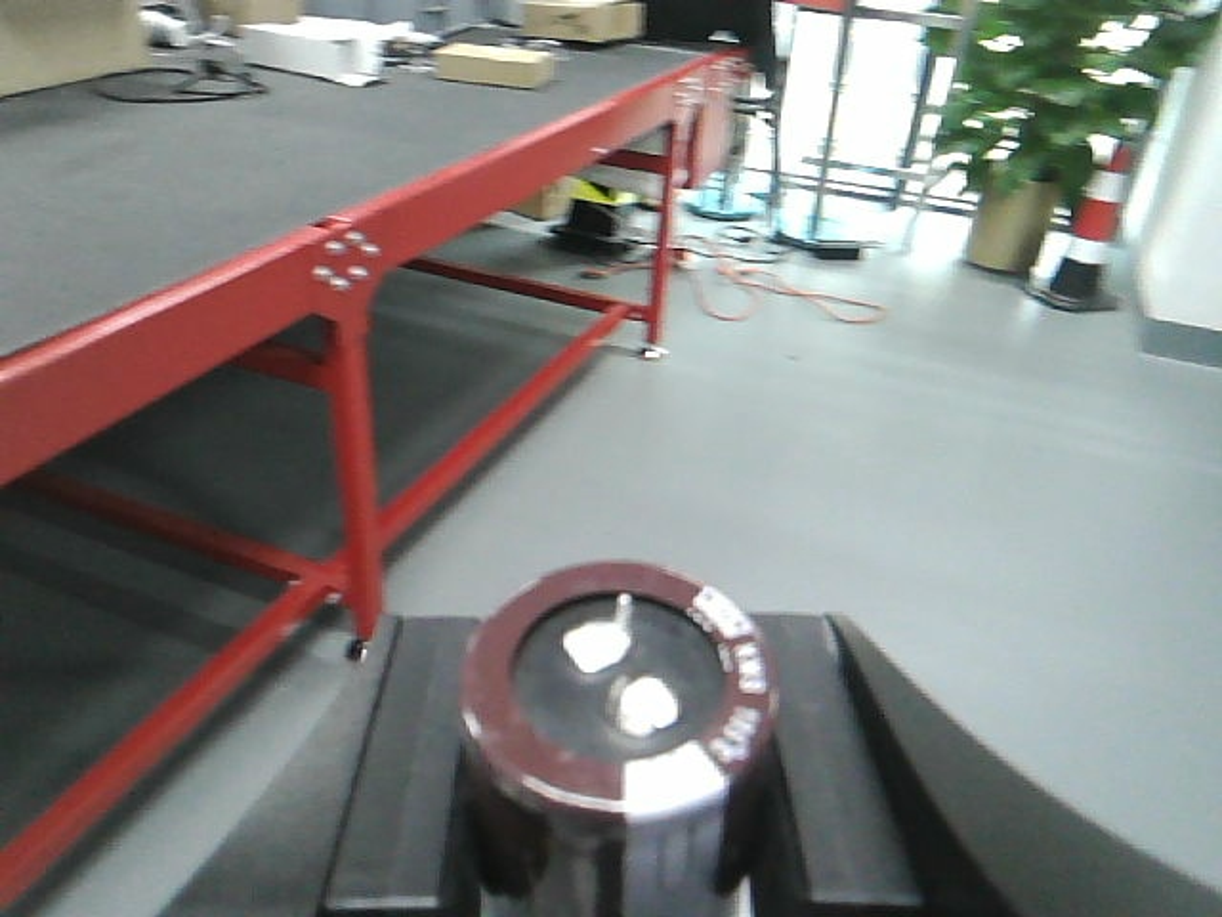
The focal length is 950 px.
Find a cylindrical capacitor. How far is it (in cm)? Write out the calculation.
Position in the image: (621, 688)
Opposite edges: (466, 739), (768, 739)
Apparent size = 768 - 466 = 302 px
Actual size: about 2.7 cm
Distance from the camera = focal length * actual size / apparent size = 950 * 2.7 / 302 = 8.5 cm
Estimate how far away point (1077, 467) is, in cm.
223.1
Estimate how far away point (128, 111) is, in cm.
167.8
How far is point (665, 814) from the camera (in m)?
0.08
